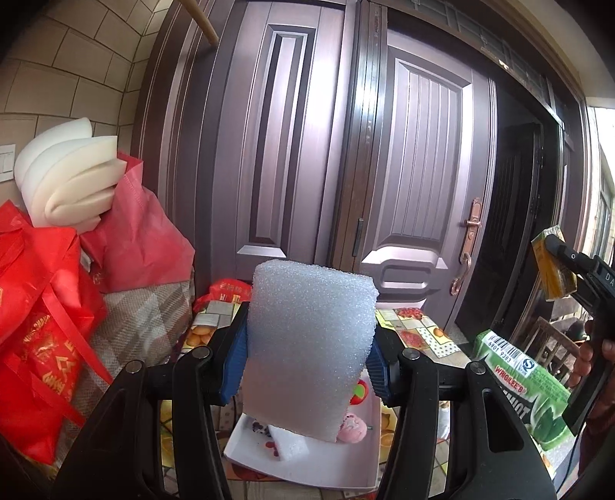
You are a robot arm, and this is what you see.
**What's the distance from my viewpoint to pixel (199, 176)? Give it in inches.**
28.4

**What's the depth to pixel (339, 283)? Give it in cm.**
8.6

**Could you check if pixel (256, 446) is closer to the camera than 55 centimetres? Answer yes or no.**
yes

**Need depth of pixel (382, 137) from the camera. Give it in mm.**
880

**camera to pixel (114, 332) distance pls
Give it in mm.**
345

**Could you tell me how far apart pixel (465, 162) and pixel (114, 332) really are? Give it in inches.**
57.3

